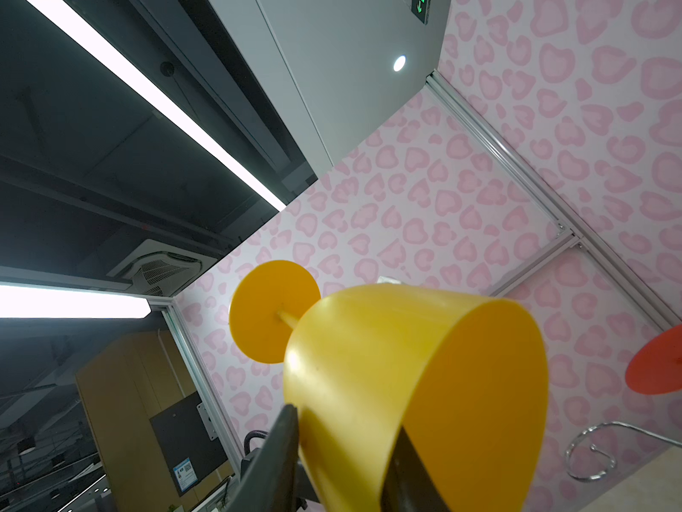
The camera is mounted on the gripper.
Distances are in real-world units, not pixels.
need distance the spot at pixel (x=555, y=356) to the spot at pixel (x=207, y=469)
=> 1.010 m
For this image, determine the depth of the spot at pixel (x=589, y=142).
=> 0.573 m
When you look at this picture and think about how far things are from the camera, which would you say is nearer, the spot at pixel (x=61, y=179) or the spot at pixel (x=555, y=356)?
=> The spot at pixel (x=555, y=356)
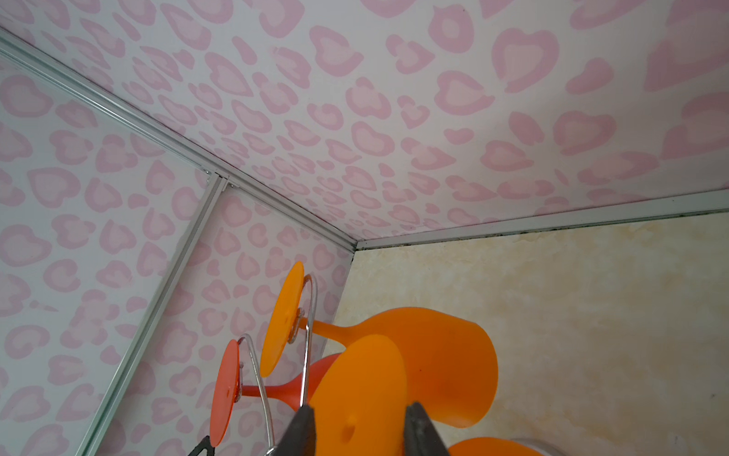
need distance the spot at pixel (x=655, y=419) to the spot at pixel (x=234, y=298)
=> 0.748 m
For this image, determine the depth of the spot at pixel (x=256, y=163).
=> 0.692 m
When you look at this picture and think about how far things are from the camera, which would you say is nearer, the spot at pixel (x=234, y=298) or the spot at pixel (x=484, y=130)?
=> The spot at pixel (x=484, y=130)
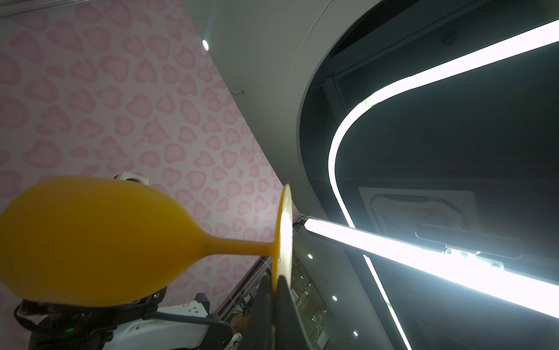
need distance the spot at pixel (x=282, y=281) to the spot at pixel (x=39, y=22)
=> 0.842 m
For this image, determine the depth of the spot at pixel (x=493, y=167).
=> 1.444 m
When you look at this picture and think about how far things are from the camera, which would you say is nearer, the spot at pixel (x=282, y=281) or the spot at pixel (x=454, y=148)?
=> The spot at pixel (x=282, y=281)
